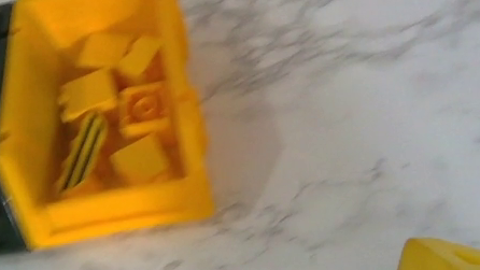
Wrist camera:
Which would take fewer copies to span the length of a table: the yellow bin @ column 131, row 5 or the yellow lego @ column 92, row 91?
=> the yellow bin
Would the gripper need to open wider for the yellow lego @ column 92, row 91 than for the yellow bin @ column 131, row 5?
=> no
